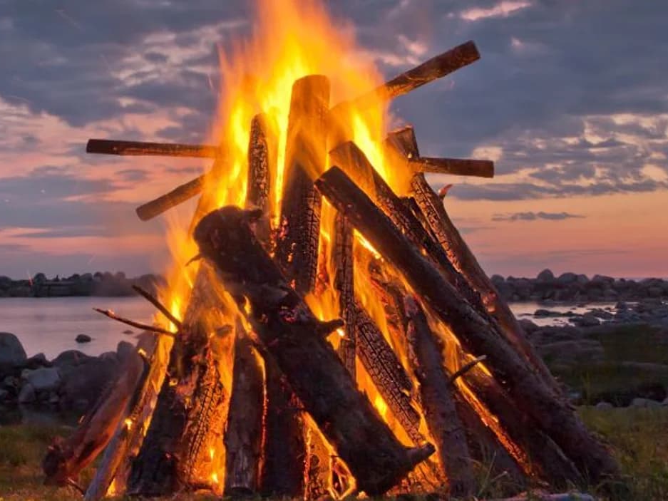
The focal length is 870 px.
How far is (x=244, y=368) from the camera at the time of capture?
710 centimetres

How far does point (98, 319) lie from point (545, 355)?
191ft

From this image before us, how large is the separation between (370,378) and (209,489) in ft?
5.40

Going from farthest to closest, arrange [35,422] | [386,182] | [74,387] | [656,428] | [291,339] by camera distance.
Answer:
[74,387] > [35,422] > [656,428] > [386,182] > [291,339]

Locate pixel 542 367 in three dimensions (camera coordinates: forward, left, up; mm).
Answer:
(9104, -2174, -1222)

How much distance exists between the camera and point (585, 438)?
7.28m

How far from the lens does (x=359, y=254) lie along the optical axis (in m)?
8.15

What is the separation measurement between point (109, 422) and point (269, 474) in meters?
3.02

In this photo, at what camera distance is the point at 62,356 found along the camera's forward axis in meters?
31.6

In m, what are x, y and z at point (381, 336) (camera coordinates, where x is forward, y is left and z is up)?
(7.58, -0.41, -0.75)

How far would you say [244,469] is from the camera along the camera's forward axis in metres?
6.70

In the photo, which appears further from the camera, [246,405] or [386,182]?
[386,182]

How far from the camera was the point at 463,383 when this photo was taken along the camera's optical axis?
7.86 meters

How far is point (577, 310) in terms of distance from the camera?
6692 cm

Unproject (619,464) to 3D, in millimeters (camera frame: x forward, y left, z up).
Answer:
(7430, -2426, -1820)

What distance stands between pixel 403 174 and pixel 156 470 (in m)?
4.04

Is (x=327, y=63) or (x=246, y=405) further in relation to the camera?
(x=327, y=63)

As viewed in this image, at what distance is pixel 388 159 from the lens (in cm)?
905

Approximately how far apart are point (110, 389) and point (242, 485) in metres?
3.07

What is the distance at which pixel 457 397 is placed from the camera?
7823 millimetres

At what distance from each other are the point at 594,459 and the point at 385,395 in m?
1.80

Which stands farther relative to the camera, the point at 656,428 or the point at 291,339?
the point at 656,428

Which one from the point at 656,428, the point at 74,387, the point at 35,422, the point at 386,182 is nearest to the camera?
the point at 386,182
